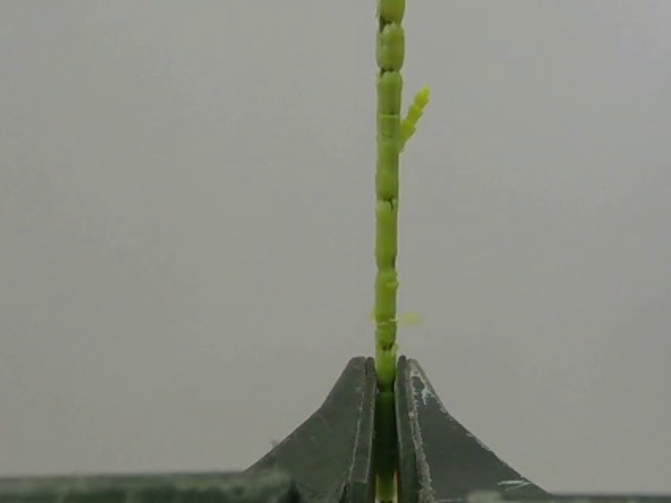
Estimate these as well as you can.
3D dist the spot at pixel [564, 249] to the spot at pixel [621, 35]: 16.6 centimetres.
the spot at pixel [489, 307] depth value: 47.7 centimetres.
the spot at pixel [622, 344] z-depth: 48.6 centimetres.
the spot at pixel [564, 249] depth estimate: 47.6 centimetres.
